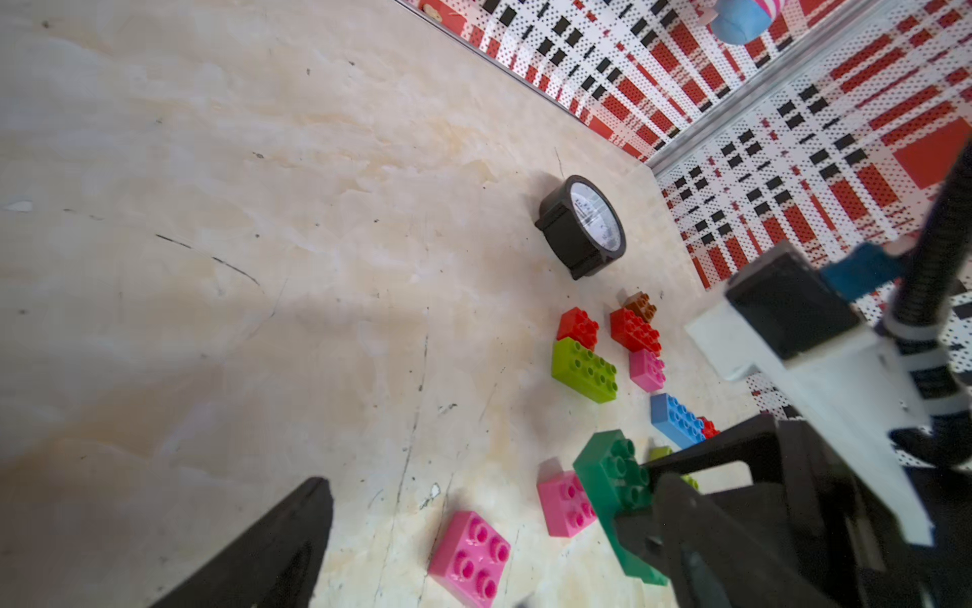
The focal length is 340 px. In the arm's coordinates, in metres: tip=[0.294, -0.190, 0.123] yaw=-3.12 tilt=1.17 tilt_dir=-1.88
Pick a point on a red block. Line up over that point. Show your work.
Red block: at (578, 328)
Spot straight below the gripper: (355, 516)
Gap right in the image ≈ 0.166 m
Gap up in the image ≈ 0.143 m
Image right, in the arm's axes = (cos(yaw), sin(yaw)) = (cos(-3.12), sin(-3.12)) = (-1.000, -0.022)
Image up, in the arm's axes = (-sin(yaw), cos(yaw)) = (0.022, -1.000)
Move = gap right * image right + gap up * image up = 0.166 * (-1.000, -0.022) + 0.143 * (0.022, -1.000) = (-0.163, -0.147) m
Target = tip + move = (0.294, -0.190) + (-0.163, -0.147) = (0.131, -0.337) m
Length of the move = sqrt((-0.163)^2 + (-0.147)^2) = 0.219 m
Lined up before the move (within 0.02 m)? 0.219 >= 0.02, so no
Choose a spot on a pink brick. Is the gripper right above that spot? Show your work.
Pink brick: at (471, 558)
Spot straight below the gripper: (355, 516)
Gap right in the image ≈ 0.056 m
Gap up in the image ≈ -0.016 m
Image right, in the arm's axes = (cos(yaw), sin(yaw)) = (cos(-3.12), sin(-3.12)) = (-1.000, -0.022)
Image up, in the arm's axes = (-sin(yaw), cos(yaw)) = (0.022, -1.000)
Move = gap right * image right + gap up * image up = 0.056 * (-1.000, -0.022) + (-0.016) * (0.022, -1.000) = (-0.056, 0.015) m
Target = tip + move = (0.294, -0.190) + (-0.056, 0.015) = (0.238, -0.175) m
Length of the move = sqrt((-0.056)^2 + 0.015^2) = 0.058 m
Lined up (within 0.02 m)? 0.058 >= 0.02, so no
